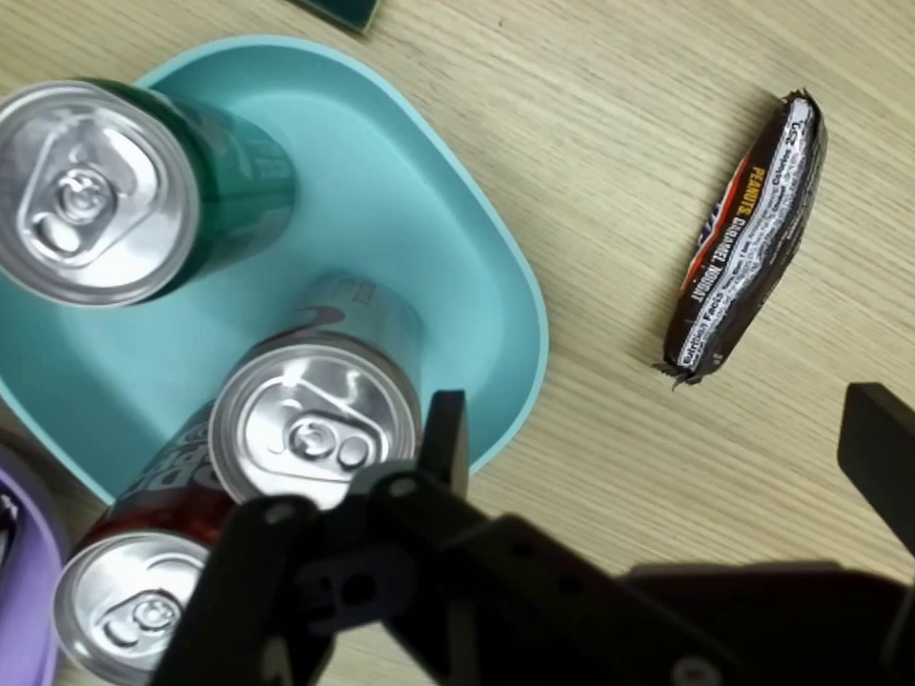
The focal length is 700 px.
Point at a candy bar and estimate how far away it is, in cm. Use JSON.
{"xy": [755, 242], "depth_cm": 27.3}
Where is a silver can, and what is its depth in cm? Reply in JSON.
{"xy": [317, 420], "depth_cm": 18.5}
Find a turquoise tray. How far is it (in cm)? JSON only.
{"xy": [470, 287], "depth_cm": 29.0}
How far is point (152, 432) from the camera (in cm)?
28.7
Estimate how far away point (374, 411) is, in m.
0.19
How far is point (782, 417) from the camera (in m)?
0.32
